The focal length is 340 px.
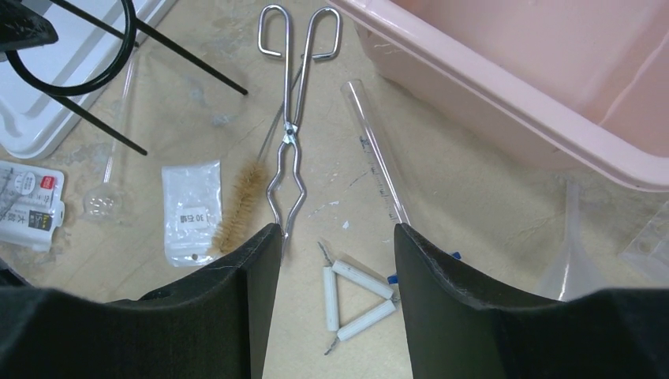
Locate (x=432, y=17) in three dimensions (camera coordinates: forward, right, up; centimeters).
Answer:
(29.6, 8.0, 15.4)

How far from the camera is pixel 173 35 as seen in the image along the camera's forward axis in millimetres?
339

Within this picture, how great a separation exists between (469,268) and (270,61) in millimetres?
288

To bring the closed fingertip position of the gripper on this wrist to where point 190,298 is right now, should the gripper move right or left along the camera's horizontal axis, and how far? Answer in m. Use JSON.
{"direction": "left", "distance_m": 0.029}

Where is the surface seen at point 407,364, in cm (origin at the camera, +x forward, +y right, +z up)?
(28.7, 5.6, -14.2)

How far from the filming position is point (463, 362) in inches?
2.65

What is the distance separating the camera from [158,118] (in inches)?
13.24

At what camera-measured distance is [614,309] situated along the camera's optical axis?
0.03m

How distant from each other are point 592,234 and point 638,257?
36mm

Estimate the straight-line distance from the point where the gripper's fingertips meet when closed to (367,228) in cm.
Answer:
15.1

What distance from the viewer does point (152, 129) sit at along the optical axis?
13.26 inches

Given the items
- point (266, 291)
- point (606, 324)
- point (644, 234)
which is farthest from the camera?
point (644, 234)

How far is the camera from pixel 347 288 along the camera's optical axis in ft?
0.97

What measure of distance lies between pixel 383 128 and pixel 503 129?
0.361 ft

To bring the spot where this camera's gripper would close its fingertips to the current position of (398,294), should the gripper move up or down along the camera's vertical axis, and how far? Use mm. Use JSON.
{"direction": "down", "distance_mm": 69}

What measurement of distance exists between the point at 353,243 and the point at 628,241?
217mm

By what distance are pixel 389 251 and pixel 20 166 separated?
0.39 m

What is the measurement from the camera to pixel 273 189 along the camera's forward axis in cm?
31.4

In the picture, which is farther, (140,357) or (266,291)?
(266,291)

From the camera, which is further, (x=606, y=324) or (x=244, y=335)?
(x=244, y=335)

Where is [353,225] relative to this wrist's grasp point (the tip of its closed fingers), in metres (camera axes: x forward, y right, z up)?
(0.151, 0.012, -0.011)

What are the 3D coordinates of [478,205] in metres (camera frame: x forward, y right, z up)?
(0.285, 0.115, -0.009)

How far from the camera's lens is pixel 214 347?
0.231 ft

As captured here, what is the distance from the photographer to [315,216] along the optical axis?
306mm

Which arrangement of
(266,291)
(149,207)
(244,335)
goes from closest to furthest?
(244,335), (266,291), (149,207)

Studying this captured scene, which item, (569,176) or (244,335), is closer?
(244,335)

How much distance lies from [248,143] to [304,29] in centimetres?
11.8
